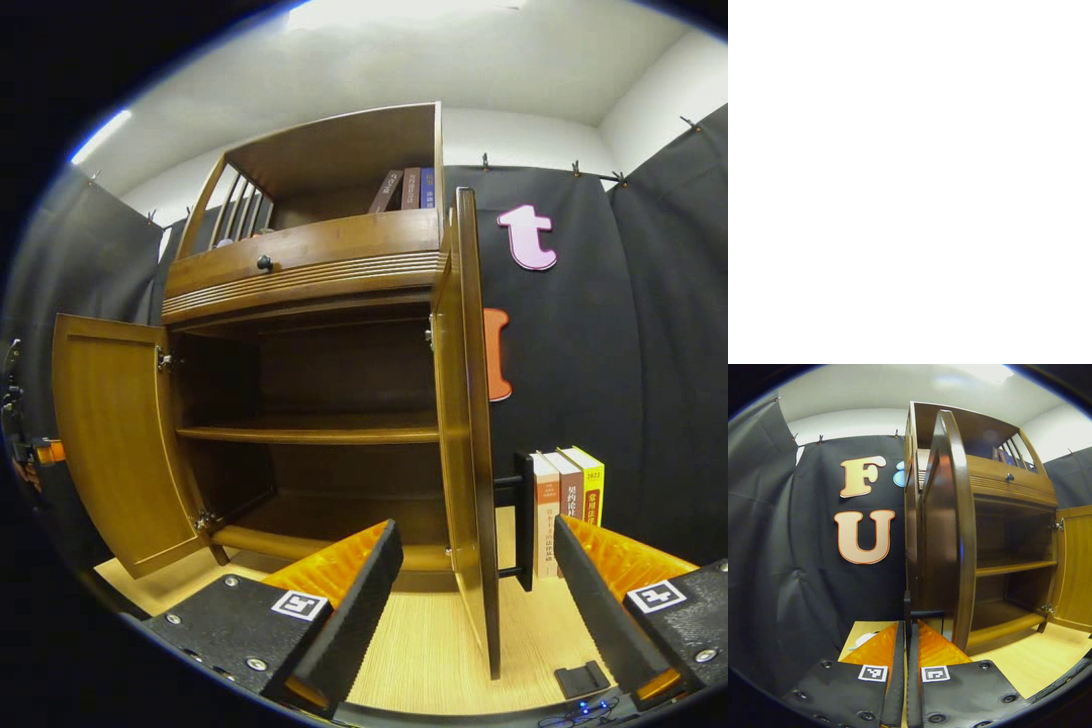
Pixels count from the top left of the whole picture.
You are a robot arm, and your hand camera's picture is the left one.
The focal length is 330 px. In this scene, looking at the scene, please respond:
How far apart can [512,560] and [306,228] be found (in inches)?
28.56

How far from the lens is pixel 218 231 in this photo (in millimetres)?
682

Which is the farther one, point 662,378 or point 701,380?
point 662,378

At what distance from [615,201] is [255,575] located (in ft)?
4.96

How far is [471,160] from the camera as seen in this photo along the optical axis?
35.81 inches

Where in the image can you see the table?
[428,648]

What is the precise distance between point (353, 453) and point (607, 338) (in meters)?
0.72

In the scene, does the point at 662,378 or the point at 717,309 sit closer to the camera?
the point at 717,309

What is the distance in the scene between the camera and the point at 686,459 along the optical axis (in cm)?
44.1

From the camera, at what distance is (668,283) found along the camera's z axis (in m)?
0.52

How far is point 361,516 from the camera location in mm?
561

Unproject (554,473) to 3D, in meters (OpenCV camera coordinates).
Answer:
(0.241, 0.168, 0.350)

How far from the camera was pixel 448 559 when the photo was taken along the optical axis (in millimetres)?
358

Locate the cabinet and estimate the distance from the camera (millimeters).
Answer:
[305,334], 723 millimeters

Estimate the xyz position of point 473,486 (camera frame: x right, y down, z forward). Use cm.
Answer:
(4.5, 6.1, 12.7)

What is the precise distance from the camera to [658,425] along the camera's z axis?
1.834 ft

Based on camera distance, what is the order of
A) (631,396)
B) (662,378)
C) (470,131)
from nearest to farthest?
(662,378) → (631,396) → (470,131)

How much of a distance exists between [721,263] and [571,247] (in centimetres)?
44.7

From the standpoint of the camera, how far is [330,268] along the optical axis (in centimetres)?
41.2
